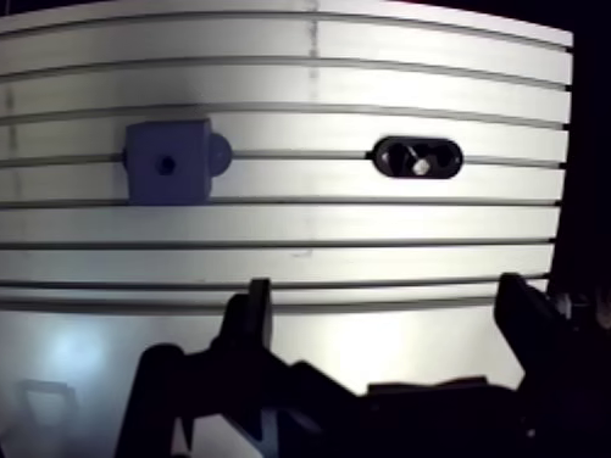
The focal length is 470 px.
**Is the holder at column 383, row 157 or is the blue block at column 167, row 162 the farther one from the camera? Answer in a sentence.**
Of the holder at column 383, row 157 and the blue block at column 167, row 162, the one sitting further away is the holder.

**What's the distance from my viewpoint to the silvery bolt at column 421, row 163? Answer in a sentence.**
In this image, the depth of the silvery bolt at column 421, row 163 is roughly 45.9 cm.

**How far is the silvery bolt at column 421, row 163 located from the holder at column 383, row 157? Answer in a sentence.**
Going straight from the silvery bolt at column 421, row 163 to the holder at column 383, row 157 covers 4.9 cm.

